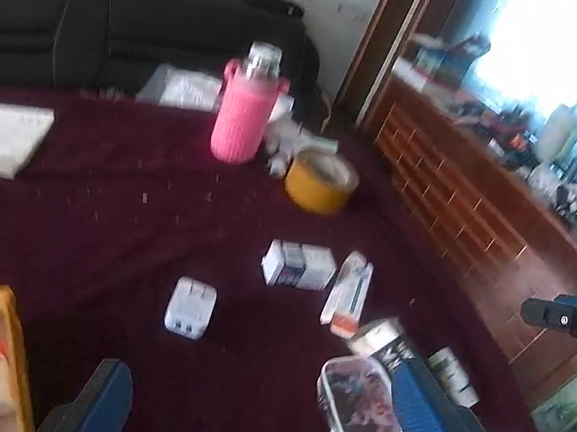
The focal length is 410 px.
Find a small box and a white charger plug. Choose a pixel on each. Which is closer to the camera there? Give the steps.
Small box: at (298, 264), depth ≈ 46.7 cm
White charger plug: at (190, 317), depth ≈ 37.8 cm
Depths: 37.8 < 46.7
Answer: white charger plug
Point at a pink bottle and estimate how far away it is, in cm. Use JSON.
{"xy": [245, 111], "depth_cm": 58.2}
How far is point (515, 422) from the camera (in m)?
0.438
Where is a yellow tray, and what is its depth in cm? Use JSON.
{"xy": [9, 314], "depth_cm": 29.0}
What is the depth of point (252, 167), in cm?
65.1
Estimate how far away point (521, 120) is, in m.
1.040
